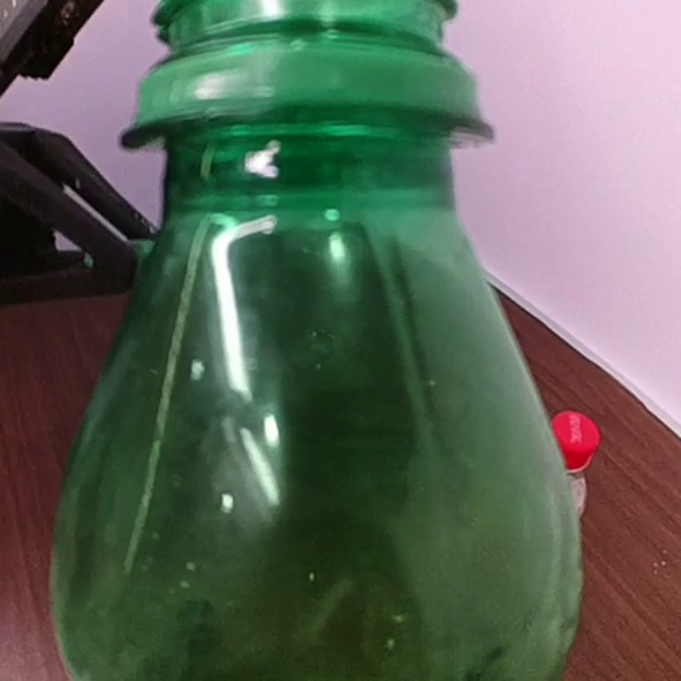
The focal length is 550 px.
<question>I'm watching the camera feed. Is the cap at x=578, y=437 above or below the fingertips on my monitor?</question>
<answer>Above</answer>
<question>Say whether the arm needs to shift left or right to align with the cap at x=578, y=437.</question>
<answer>Right</answer>
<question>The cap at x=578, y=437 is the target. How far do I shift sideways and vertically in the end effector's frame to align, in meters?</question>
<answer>0.139 meters right and 0.073 meters down</answer>
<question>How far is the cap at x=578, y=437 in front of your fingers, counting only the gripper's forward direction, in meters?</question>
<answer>0.163 meters</answer>
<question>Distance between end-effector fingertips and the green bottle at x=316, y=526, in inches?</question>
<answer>2.4 inches</answer>
